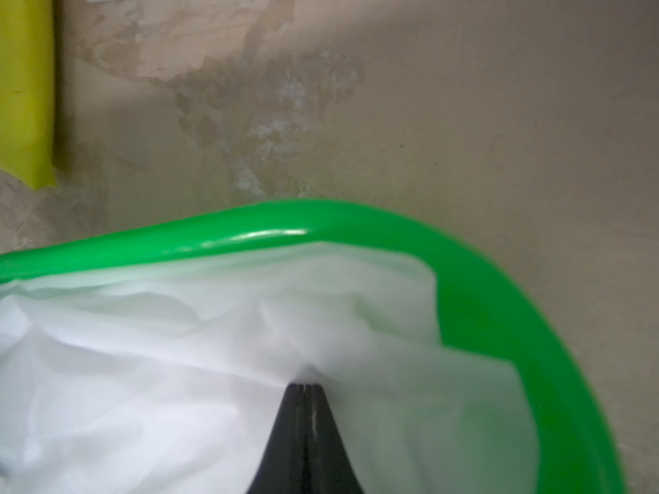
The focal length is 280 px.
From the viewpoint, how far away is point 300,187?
16.5 centimetres

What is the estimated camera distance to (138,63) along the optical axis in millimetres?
186

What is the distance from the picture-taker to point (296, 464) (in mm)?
64

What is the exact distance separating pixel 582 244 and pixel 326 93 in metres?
0.136

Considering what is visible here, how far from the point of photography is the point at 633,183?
0.122 meters

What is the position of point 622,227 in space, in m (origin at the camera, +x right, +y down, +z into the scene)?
(0.119, -0.007, 0.125)

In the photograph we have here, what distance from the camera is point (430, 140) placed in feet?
0.460

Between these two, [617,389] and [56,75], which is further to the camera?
[56,75]

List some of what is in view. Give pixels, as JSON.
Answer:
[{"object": "raincoat", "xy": [126, 385]}]

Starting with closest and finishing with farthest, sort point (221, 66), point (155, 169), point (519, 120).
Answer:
point (519, 120)
point (221, 66)
point (155, 169)

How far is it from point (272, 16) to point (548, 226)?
17.2 cm

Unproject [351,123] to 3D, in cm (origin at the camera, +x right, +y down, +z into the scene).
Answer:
(1.1, -6.2, 15.0)

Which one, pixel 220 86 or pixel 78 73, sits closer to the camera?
pixel 220 86

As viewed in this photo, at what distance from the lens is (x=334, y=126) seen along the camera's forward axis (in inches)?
6.01

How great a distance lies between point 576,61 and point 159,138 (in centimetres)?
23.4

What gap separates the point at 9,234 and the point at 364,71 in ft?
1.346

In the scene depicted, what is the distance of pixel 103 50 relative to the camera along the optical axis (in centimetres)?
19.3

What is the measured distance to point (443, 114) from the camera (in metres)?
0.137
